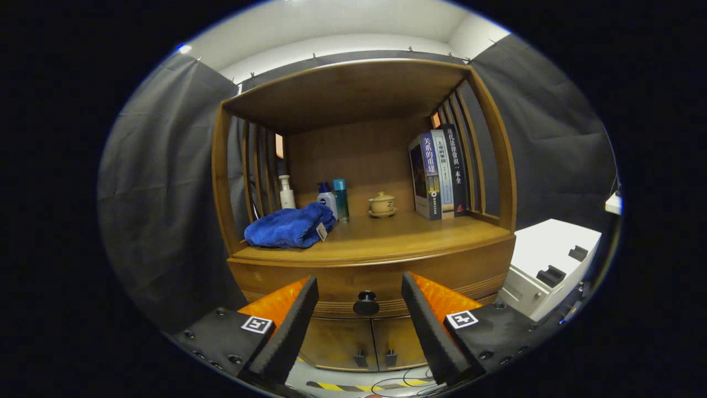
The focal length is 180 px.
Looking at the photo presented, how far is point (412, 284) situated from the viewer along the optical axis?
121mm

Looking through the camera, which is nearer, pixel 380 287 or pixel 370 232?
pixel 380 287

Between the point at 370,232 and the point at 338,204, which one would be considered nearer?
the point at 370,232

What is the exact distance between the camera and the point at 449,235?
0.307 m

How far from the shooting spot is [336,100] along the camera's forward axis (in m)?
0.401

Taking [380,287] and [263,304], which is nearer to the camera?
[263,304]

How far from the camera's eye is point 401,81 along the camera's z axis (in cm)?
32.0

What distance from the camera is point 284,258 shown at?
0.295 m

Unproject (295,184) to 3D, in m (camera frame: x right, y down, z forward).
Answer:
(-0.239, -0.092, 0.648)

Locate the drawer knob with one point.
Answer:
(365, 303)

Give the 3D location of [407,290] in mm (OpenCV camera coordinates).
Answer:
(39, 77, 126)

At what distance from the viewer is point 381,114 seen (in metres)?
0.536

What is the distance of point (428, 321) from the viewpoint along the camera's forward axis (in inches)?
2.75

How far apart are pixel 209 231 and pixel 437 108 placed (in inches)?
47.67

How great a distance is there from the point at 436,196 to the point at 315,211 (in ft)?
0.981

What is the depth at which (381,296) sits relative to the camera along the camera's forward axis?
267 millimetres

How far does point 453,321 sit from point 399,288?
0.223m

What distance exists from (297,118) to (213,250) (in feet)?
2.866
